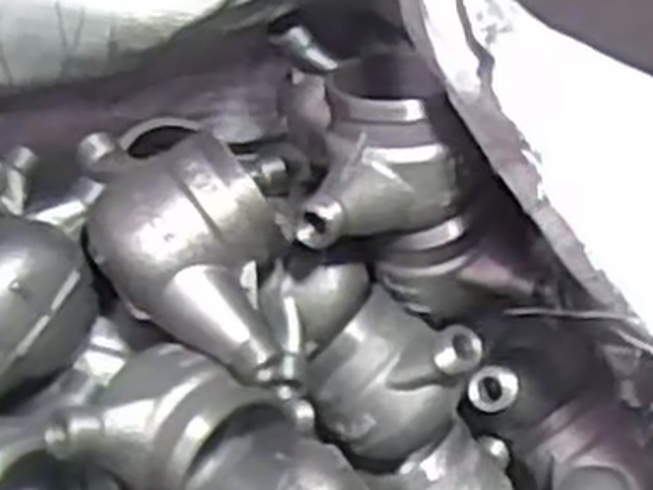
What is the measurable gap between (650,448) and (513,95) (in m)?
0.27

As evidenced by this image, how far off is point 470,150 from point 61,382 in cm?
24.1

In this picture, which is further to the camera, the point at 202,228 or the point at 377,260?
the point at 377,260

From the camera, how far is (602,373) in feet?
2.47

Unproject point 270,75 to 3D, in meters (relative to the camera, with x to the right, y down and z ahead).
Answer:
(-0.034, -0.104, 0.780)

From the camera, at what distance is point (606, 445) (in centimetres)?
73.1

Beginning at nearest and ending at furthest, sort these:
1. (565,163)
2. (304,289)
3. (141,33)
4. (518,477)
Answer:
(565,163) < (141,33) < (304,289) < (518,477)

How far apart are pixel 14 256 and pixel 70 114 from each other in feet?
0.57

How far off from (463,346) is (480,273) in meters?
0.05

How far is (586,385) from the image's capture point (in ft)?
2.46

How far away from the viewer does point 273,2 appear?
656 mm

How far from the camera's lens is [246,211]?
1.973 feet

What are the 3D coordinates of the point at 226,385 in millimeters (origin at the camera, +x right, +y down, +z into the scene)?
(-48, 67, 597)

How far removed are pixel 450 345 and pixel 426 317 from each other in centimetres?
5.1

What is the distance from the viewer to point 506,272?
0.69 m

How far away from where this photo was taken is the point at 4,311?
2.001ft

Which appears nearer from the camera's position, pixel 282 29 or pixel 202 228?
pixel 202 228

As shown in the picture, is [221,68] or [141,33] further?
[221,68]

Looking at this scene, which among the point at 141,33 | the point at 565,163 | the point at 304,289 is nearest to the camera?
the point at 565,163

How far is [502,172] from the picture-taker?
0.62 m

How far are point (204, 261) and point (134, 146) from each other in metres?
0.10

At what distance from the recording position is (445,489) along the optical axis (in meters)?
0.68

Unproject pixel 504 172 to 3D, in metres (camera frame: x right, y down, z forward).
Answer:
(0.087, -0.035, 0.618)
